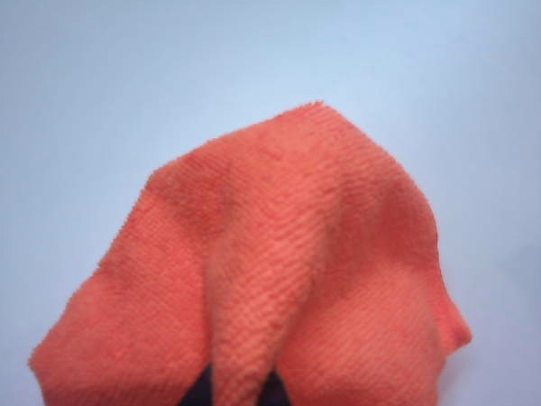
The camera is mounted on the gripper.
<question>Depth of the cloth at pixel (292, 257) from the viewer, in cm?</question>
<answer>9.8cm</answer>
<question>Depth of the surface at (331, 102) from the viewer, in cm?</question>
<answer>26.2cm</answer>
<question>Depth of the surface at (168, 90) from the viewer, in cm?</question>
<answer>26.1cm</answer>
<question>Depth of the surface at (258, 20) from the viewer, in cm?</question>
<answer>29.7cm</answer>
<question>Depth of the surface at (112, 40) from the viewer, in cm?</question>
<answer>28.0cm</answer>
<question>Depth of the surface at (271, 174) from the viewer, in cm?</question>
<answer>10.8cm</answer>
